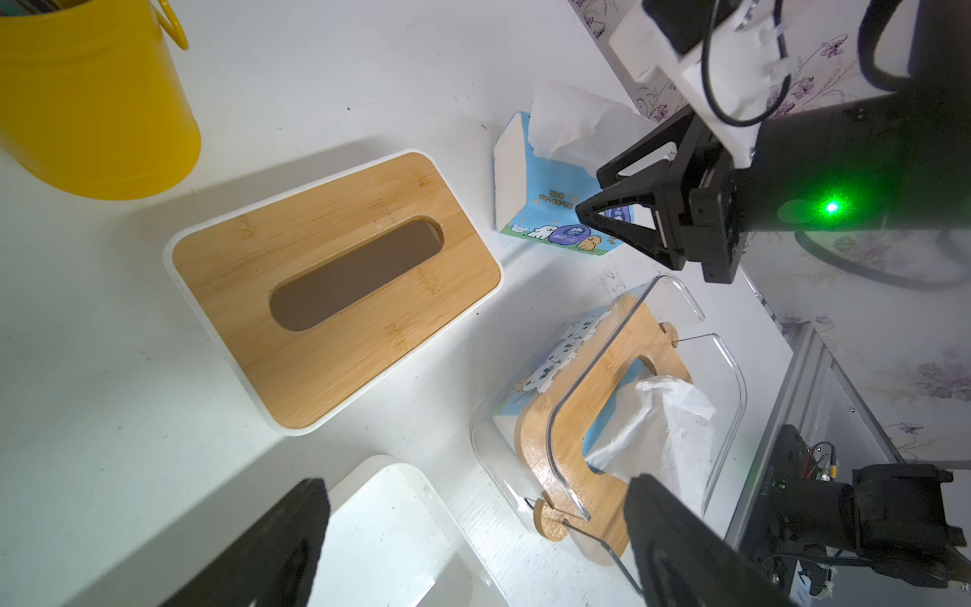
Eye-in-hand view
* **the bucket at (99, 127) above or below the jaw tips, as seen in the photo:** Above.
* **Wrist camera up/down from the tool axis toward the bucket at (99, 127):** Up.
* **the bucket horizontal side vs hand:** Left.
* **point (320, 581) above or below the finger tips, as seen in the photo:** Below.
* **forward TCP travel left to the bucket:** 12.8 cm.
